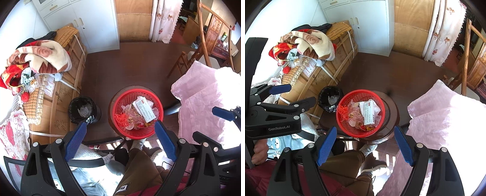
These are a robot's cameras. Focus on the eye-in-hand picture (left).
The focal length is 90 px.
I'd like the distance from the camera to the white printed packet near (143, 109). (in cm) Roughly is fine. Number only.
39

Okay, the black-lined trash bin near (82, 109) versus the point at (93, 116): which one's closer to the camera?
point at (93, 116)

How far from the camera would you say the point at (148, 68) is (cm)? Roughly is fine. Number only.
113

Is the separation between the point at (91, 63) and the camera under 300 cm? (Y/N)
Y

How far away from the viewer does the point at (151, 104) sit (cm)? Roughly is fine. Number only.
41

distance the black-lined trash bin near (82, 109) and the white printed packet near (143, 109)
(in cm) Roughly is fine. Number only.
67

